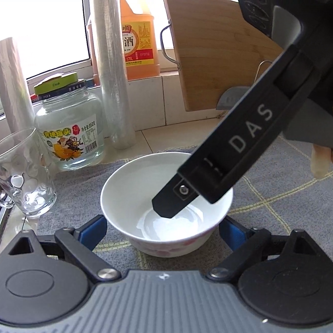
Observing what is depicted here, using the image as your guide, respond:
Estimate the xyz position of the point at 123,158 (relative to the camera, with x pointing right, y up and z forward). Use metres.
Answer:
(-0.069, 0.014, 0.304)

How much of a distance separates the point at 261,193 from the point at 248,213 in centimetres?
3.9

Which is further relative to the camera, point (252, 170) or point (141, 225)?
point (252, 170)

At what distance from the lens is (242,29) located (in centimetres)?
30.3

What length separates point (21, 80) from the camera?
8.64 inches

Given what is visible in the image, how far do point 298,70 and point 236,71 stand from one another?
0.319 metres

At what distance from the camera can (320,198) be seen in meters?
0.189

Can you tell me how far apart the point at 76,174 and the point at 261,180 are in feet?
0.873

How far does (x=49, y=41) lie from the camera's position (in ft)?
1.108

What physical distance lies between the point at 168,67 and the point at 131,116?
177 mm

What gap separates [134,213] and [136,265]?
4.9cm

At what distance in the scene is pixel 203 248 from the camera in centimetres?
15.7

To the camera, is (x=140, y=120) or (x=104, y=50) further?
(x=140, y=120)

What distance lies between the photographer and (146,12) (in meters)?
0.290

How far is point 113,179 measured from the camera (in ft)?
0.554

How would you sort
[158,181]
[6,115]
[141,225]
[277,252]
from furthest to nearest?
[6,115] > [158,181] > [141,225] > [277,252]

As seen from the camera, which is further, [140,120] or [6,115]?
[140,120]

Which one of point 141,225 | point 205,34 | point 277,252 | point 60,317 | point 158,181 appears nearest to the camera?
point 60,317

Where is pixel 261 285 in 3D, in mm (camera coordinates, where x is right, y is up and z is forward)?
(29, -36, 45)

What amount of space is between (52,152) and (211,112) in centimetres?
34.0

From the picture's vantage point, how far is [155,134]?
0.373 meters

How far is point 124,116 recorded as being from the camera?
12.21 inches

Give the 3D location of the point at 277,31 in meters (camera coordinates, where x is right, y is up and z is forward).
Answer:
(0.079, 0.096, 0.092)
